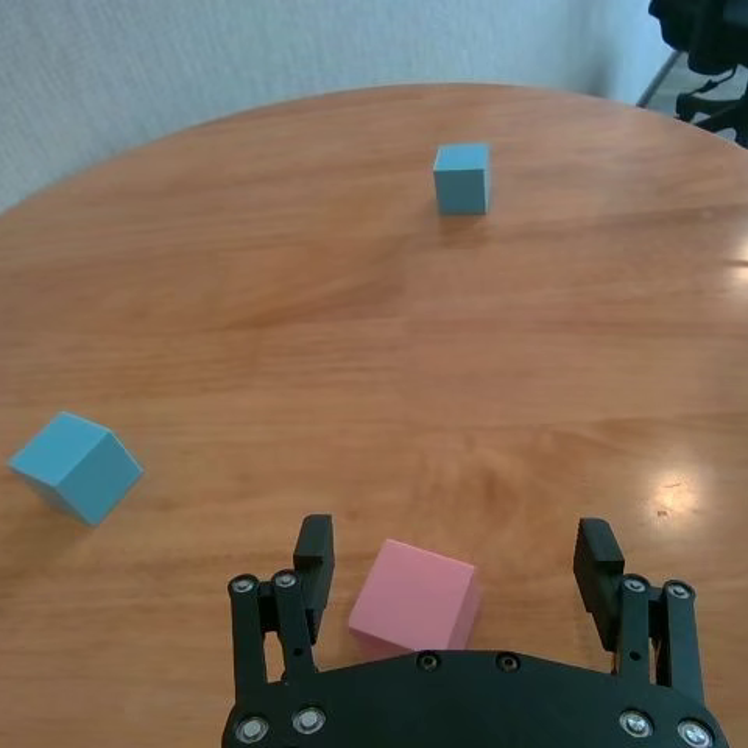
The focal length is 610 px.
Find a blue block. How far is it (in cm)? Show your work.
Position in the image: (460, 162)
Endpoints: (462, 144), (462, 212)
Span in pixels = 212 - 144 = 68 px
True span: about 4.0 cm
Distance = focal length * true span / span in pixels = 610 * 4.0 / 68 = 35.9 cm
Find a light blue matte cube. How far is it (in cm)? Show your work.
Position in the image: (75, 460)
Endpoints: (41, 432), (118, 500)
Span in pixels = sqrt((118 - 41)^2 + (500 - 432)^2) = 103 px
True span: about 4.1 cm
Distance = focal length * true span / span in pixels = 610 * 4.1 / 103 = 24.3 cm
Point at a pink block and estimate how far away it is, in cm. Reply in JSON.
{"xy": [418, 599], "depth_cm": 17.7}
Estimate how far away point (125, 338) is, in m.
0.33
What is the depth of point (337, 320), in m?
0.32
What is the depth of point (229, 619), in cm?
21.4
